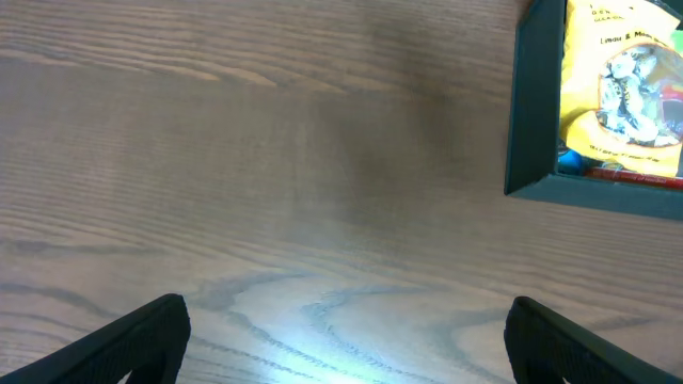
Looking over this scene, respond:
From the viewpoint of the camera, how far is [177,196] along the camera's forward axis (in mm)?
336

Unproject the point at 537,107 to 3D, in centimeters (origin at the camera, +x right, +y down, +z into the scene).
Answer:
(16.1, -7.1, 28.8)

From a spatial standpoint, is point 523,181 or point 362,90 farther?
point 362,90

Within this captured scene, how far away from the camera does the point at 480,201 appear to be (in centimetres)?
32.2

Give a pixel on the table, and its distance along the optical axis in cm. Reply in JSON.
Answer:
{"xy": [268, 160], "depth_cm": 33.9}

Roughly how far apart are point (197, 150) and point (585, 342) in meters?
0.345

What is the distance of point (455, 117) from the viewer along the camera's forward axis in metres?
0.340

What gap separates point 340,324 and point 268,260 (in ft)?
0.286

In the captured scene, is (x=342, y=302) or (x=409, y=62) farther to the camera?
(x=409, y=62)

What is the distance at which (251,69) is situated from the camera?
36.0 centimetres

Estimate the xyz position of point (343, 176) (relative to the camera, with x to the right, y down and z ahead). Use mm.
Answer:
(-2, -15, 333)

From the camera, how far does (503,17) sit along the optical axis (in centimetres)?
35.9

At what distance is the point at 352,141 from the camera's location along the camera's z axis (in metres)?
0.339

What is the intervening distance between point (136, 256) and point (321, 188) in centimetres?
18.7

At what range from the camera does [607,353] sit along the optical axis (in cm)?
6.3

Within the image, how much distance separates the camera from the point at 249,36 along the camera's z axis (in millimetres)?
368

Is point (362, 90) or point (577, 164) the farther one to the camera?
point (362, 90)

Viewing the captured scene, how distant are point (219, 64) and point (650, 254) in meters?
0.451
